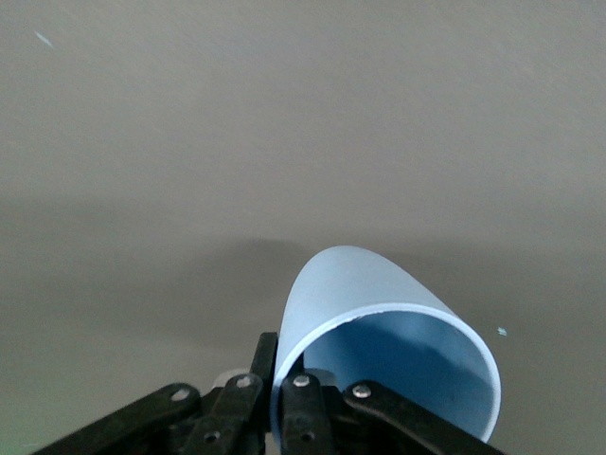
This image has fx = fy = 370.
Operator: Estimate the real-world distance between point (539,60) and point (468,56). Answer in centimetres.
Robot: Estimated: 5.0 cm.
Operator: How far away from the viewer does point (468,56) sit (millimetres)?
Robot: The depth is 251 mm.
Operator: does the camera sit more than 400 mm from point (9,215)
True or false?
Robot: False
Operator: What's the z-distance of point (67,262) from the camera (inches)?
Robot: It's 11.3 in away.
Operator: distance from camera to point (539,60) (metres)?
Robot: Around 0.252 m.
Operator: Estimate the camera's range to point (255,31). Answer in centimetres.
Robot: 24.5 cm, roughly.
